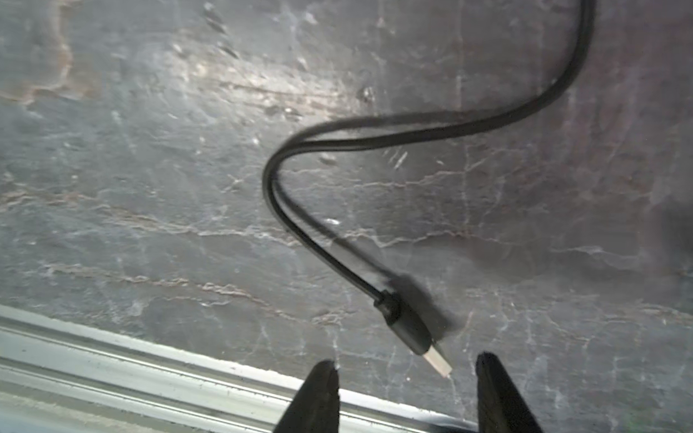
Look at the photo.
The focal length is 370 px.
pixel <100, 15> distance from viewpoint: 9.8 cm.
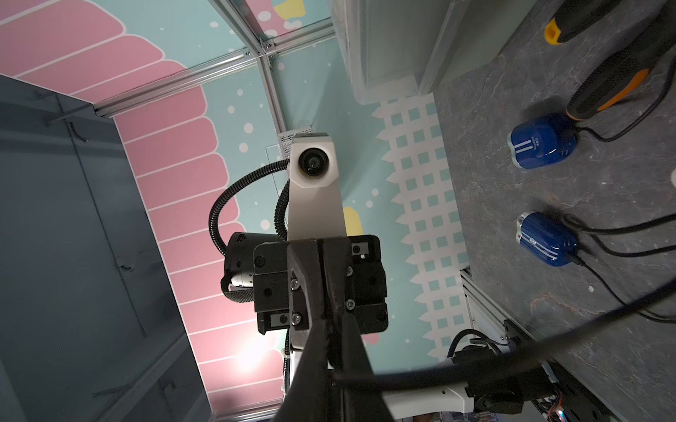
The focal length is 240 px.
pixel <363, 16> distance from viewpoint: 24.0 cm.
